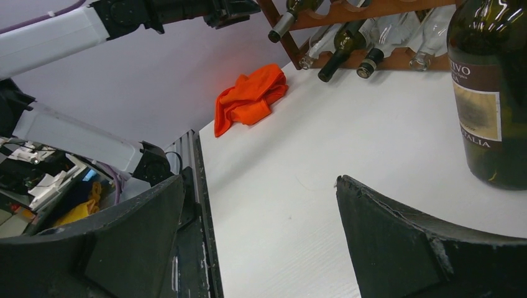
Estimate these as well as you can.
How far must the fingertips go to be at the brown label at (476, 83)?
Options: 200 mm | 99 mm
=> 200 mm
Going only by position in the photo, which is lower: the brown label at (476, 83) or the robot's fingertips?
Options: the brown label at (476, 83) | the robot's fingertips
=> the robot's fingertips
